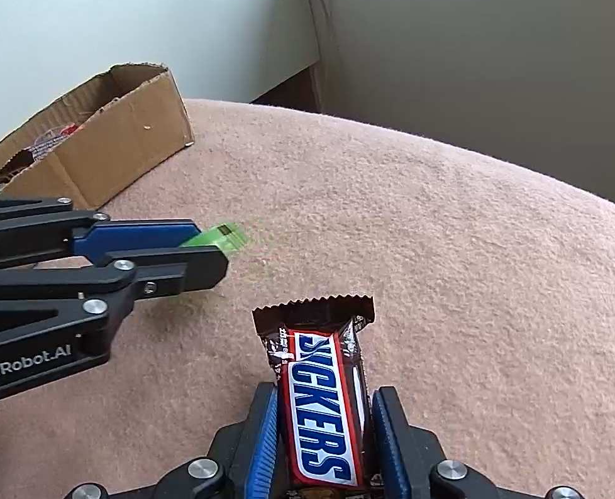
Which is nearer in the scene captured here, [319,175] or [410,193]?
[410,193]

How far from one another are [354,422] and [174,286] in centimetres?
7.4

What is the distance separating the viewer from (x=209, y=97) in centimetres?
56.0

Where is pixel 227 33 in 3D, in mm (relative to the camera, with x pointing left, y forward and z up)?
(126, 536, 344)

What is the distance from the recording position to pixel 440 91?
61.2 cm

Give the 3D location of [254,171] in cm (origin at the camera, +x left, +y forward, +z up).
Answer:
(3.2, 22.9, 4.7)

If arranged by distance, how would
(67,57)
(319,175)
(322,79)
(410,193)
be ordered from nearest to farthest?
(410,193) → (319,175) → (67,57) → (322,79)

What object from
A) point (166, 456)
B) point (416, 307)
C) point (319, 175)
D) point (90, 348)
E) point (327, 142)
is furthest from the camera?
point (327, 142)

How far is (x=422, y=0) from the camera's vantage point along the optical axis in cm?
51.2

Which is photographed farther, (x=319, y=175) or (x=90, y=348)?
(x=319, y=175)

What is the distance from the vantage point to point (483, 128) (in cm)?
60.4

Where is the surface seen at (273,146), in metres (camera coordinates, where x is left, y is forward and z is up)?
(0.022, 0.246, 0.068)

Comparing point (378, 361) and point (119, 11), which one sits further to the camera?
point (119, 11)

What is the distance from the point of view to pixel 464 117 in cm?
61.6

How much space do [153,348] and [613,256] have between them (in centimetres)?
21.3

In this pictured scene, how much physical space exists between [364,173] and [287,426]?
0.149 metres

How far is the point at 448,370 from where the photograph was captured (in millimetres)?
124

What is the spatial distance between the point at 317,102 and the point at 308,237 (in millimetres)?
693

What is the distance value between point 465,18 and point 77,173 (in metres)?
0.568

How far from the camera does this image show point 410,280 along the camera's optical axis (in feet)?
0.503

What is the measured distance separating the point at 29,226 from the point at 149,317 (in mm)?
70

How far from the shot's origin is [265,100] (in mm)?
767

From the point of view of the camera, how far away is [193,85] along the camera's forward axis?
0.530 metres
